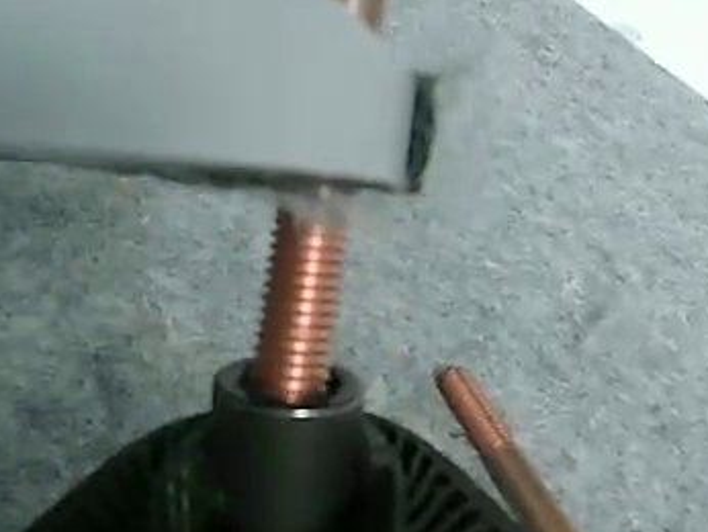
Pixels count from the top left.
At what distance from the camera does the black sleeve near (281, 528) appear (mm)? 114
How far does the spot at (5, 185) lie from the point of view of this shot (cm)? 25.4
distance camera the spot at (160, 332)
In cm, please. 24.0
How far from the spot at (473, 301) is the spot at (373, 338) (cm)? 4.3
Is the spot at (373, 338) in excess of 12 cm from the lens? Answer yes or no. Yes
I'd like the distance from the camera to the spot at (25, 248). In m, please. 0.242
